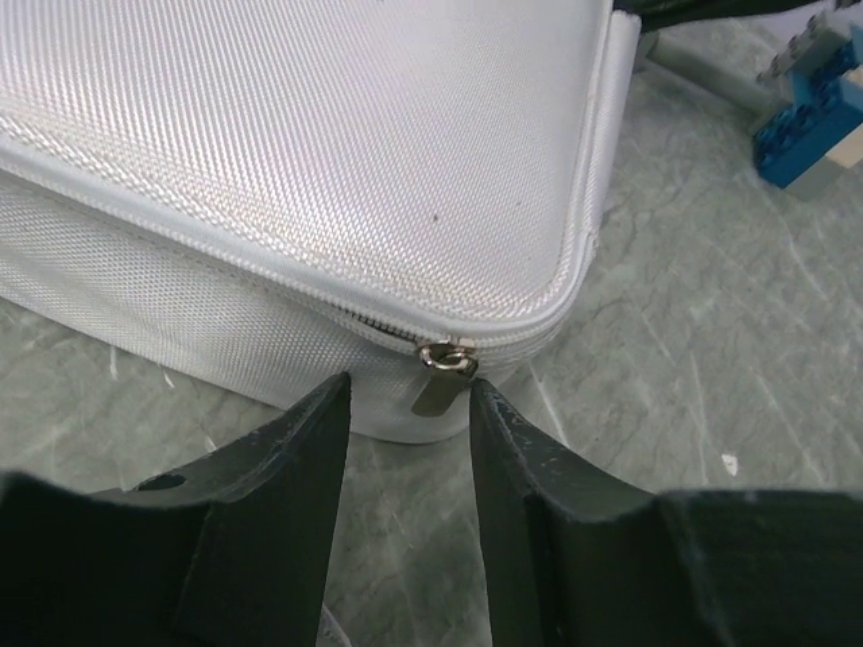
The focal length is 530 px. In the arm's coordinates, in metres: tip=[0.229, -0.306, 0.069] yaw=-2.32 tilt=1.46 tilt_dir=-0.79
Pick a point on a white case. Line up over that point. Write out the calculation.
White case: pixel (271, 196)
Going straight down, the gripper lands at: (408, 389)
Error right in the picture ≈ -0.044 m
Error up in the picture ≈ 0.026 m
Picture right, in the arm's axes = (cos(yaw), sin(yaw)) = (cos(-2.32), sin(-2.32)) = (-0.681, -0.732)
Picture up, in the arm's axes = (-sin(yaw), cos(yaw)) = (0.732, -0.681)
Move = error right * picture right + error up * picture up = -0.044 * (-0.681, -0.732) + 0.026 * (0.732, -0.681) = (0.049, 0.015) m
Goal = tip + move = (0.229, -0.306) + (0.049, 0.015) = (0.278, -0.291) m
Length of the move = sqrt(0.049^2 + 0.015^2) = 0.051 m
Already lined up (within 0.02 m)? 0.051 >= 0.02, so no
